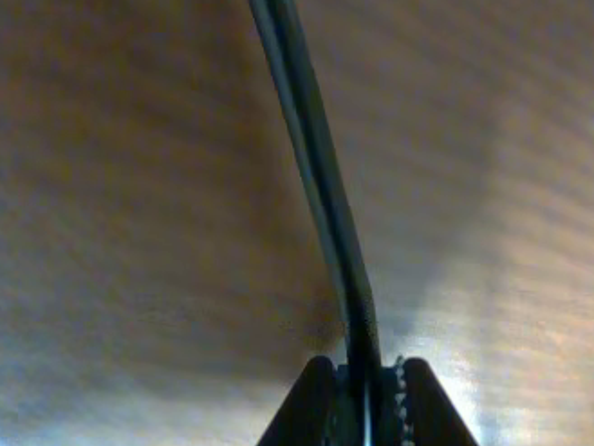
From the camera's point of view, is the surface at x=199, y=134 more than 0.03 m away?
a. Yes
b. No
a. Yes
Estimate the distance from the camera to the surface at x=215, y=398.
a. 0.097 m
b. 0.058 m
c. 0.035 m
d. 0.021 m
a. 0.097 m
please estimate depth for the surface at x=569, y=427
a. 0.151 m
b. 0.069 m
a. 0.151 m
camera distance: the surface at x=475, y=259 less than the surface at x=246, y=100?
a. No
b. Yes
a. No
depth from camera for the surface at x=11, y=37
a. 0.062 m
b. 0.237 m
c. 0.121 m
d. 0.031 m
a. 0.062 m
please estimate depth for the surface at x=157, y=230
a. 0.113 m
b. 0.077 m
b. 0.077 m
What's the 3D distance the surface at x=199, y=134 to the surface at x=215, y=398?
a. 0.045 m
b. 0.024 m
a. 0.045 m
